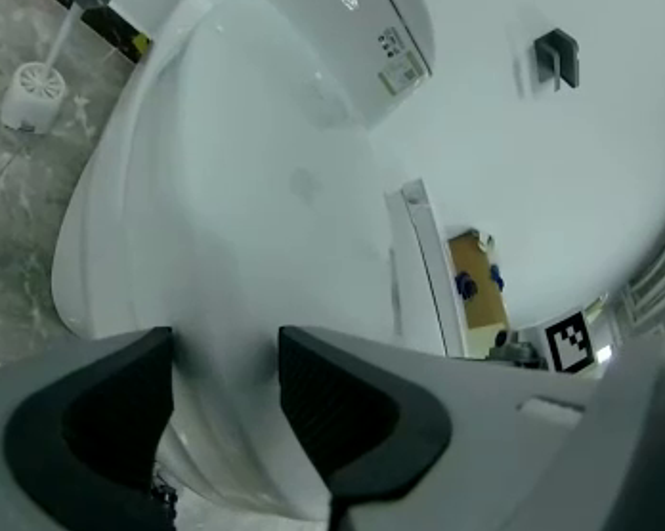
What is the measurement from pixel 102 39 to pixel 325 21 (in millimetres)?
683

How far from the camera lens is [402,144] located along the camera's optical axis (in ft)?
3.408

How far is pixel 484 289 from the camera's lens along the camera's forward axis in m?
1.507

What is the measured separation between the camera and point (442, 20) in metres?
0.646

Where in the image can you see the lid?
(247, 165)

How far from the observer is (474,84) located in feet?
2.791

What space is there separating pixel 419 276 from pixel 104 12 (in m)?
1.179

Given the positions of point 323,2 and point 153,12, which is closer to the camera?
point 323,2

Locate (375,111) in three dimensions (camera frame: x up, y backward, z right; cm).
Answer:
(27.9, -50.9, 9.5)

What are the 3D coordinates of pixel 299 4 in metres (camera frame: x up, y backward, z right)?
(0.368, -0.313, -0.020)

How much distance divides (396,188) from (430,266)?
489 millimetres

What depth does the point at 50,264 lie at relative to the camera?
0.332 m

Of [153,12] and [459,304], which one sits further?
[459,304]

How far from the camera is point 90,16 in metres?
0.393

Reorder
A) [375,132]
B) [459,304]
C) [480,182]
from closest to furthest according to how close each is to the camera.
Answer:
[459,304] → [375,132] → [480,182]

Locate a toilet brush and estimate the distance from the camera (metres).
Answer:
(33, 88), 0.244 metres

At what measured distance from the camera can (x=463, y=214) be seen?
149.3 cm

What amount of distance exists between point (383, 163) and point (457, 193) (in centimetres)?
44.7

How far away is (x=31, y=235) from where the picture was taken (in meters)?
0.305
